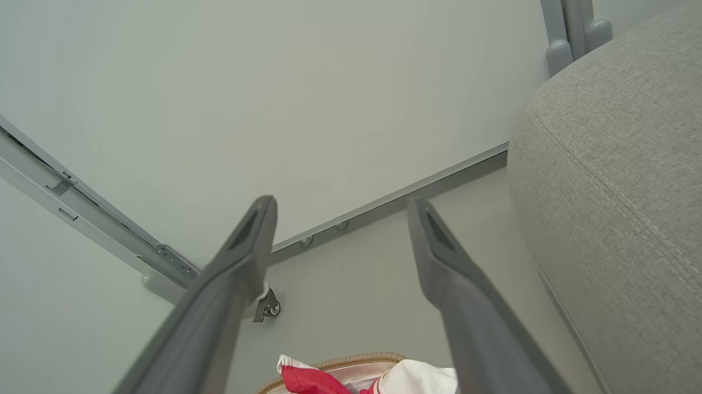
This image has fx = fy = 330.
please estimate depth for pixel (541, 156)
Measured from the camera, pixel (541, 156) is 31.9 cm away.
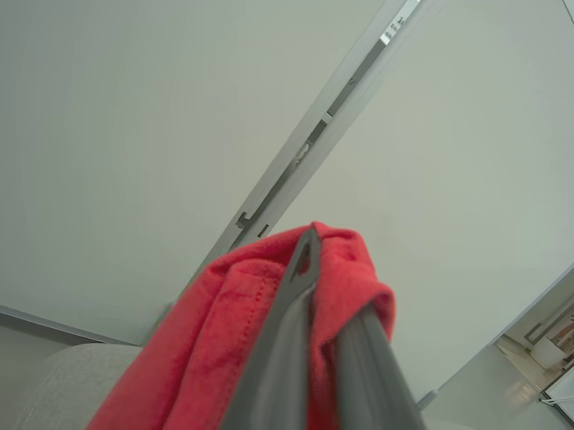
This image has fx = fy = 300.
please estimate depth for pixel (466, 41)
Measured from the camera, pixel (466, 41) is 52.6 cm away.
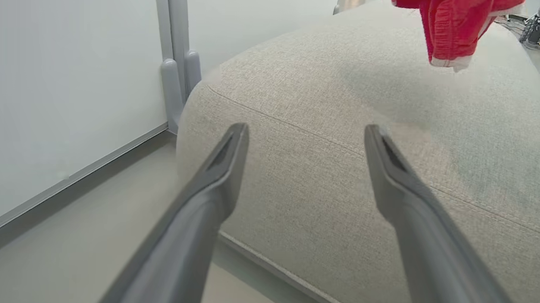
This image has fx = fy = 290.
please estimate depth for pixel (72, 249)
Measured from the camera, pixel (72, 249) is 54.2 cm away.
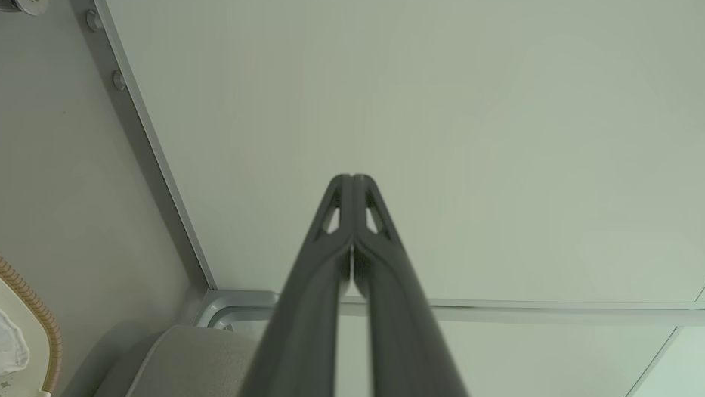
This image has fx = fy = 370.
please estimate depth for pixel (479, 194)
Measured from the camera, pixel (479, 194) is 68.4 cm away.
